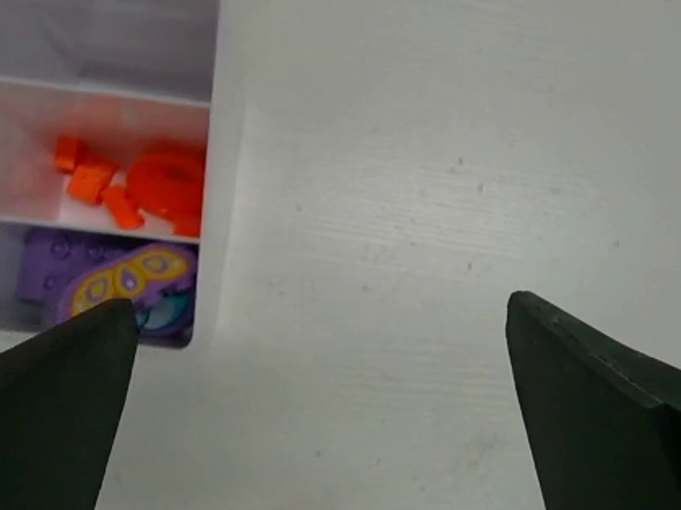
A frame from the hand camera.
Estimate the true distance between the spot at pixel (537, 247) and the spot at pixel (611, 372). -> 27.6 cm.
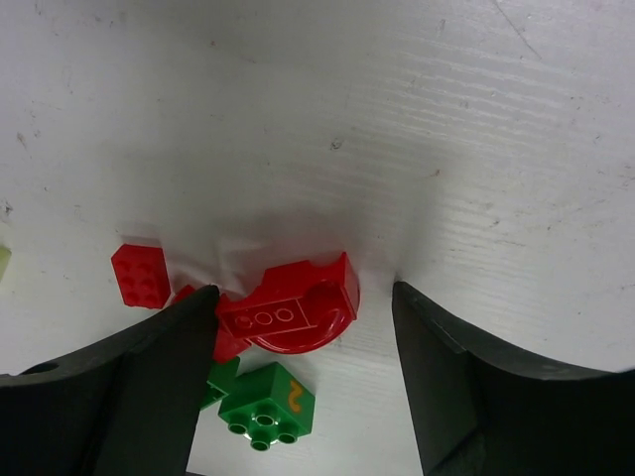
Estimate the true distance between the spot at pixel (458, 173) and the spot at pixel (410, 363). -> 6.1 cm.
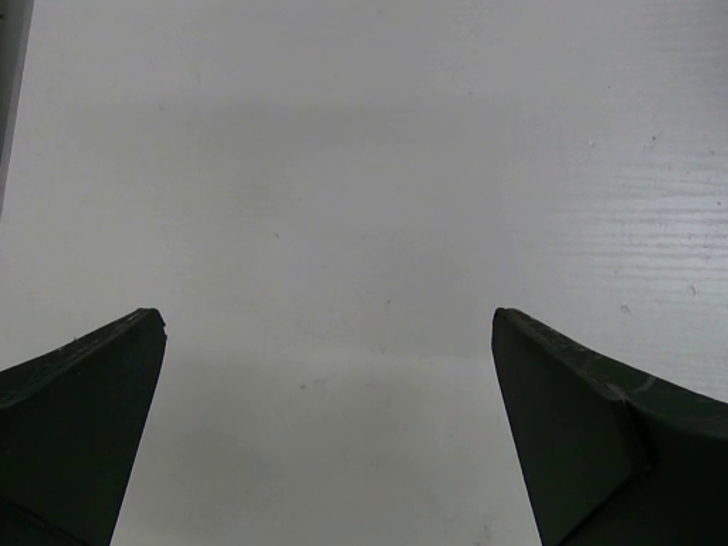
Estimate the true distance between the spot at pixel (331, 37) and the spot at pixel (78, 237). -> 17.2 cm.
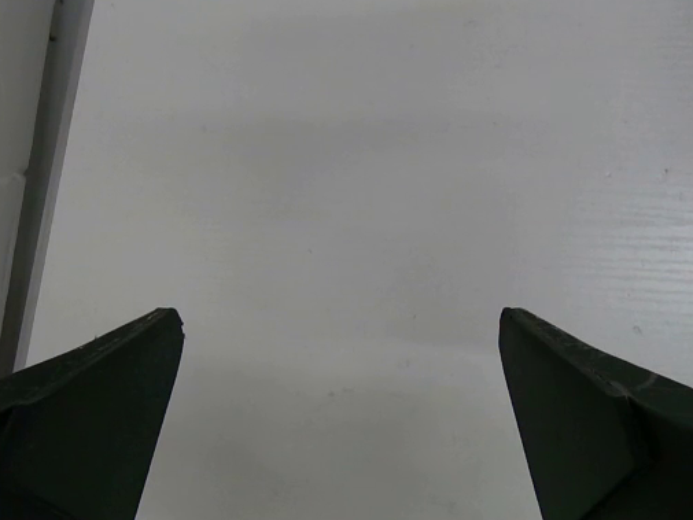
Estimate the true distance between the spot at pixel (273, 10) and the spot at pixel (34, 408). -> 27.6 cm.
